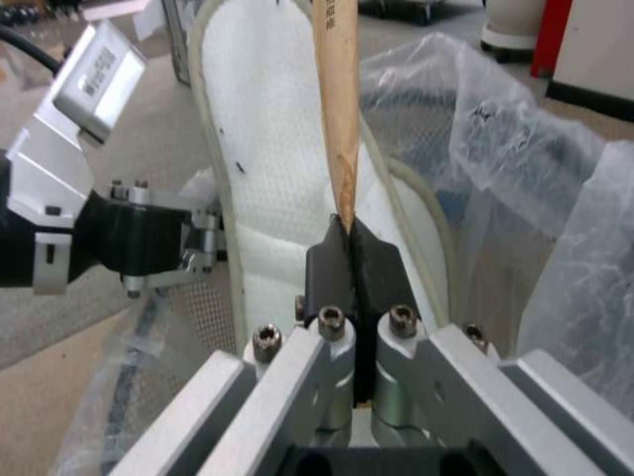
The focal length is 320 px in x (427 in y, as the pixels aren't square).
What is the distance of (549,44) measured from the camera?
50.60 inches

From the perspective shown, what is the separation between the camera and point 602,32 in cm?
104.1

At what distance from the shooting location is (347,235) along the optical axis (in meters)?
0.12

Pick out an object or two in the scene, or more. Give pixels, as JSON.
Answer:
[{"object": "stick", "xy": [338, 112]}]

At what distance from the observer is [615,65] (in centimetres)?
103.6

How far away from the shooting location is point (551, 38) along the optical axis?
1271 millimetres
